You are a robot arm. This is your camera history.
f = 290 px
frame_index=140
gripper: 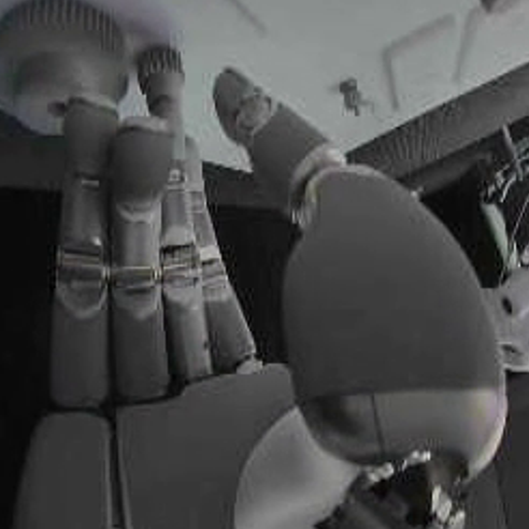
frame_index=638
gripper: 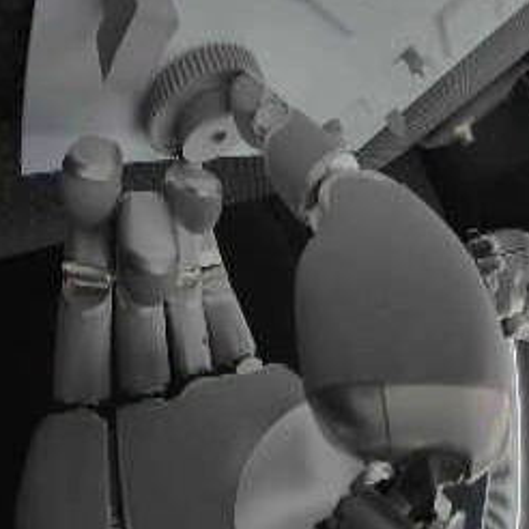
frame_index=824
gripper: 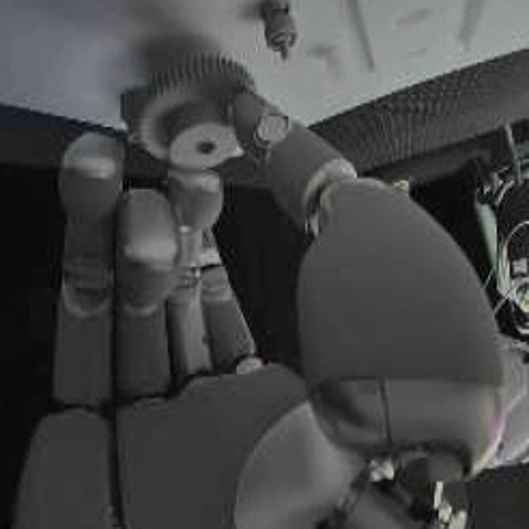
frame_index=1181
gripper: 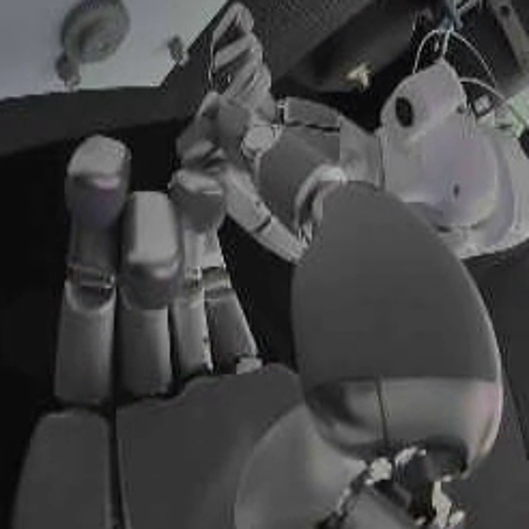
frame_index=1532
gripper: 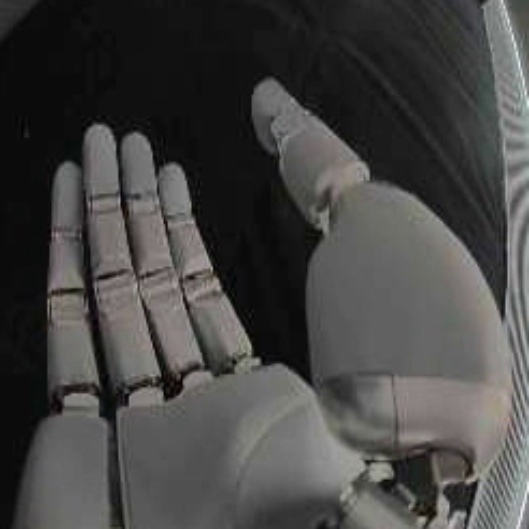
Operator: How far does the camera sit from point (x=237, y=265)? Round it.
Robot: 0.59 m
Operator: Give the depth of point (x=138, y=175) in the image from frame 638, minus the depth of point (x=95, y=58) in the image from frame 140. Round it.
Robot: 0.09 m
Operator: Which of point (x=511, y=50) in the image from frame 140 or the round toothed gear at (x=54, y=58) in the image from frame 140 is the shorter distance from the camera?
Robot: the round toothed gear at (x=54, y=58) in the image from frame 140
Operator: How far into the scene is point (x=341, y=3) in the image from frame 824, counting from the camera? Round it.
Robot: 0.10 m
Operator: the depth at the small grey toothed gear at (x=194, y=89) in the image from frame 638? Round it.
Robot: 0.10 m
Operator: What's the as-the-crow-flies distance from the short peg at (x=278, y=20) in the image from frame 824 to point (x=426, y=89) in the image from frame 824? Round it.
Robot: 0.20 m
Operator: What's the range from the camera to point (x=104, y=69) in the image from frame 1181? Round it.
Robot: 0.24 m
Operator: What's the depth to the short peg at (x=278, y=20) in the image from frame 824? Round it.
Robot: 0.10 m
